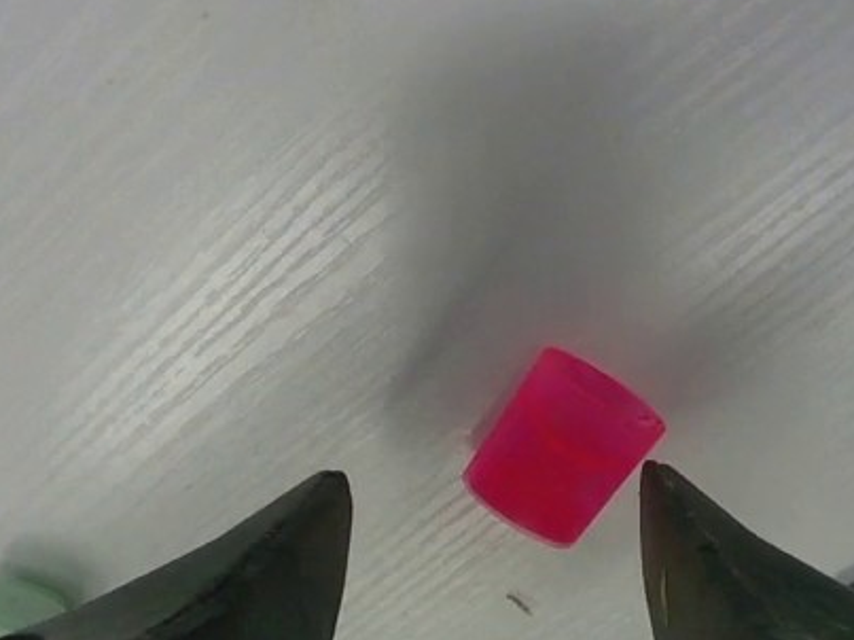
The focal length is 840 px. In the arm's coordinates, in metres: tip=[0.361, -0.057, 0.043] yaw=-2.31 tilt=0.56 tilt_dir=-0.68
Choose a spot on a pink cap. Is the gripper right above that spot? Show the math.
Pink cap: at (562, 446)
Where the gripper would land: (497, 469)
Offset right in the image ~ 0.012 m
Offset up in the image ~ 0.005 m
Image right, in the arm's axes = (cos(yaw), sin(yaw)) = (cos(-2.31), sin(-2.31)) = (-0.674, -0.739)
Image up, in the arm's axes = (-sin(yaw), cos(yaw)) = (0.739, -0.674)
Move = offset right * image right + offset up * image up = 0.012 * (-0.674, -0.739) + 0.005 * (0.739, -0.674) = (-0.004, -0.012) m
New position = tip + move = (0.361, -0.057) + (-0.004, -0.012) = (0.357, -0.069) m
Distance to move = sqrt((-0.004)**2 + (-0.012)**2) = 0.013 m
Lined up (within 0.02 m)? 0.013 < 0.02, so yes
